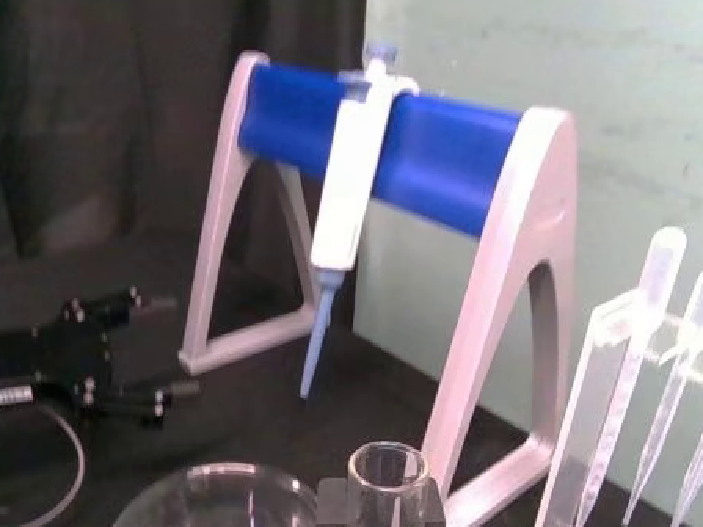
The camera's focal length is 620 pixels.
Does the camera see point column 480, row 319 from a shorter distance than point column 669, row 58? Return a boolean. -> true
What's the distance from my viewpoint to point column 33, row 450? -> 18.0 in
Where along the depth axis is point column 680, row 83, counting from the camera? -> 25.1 in
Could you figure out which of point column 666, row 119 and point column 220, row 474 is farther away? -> point column 666, row 119
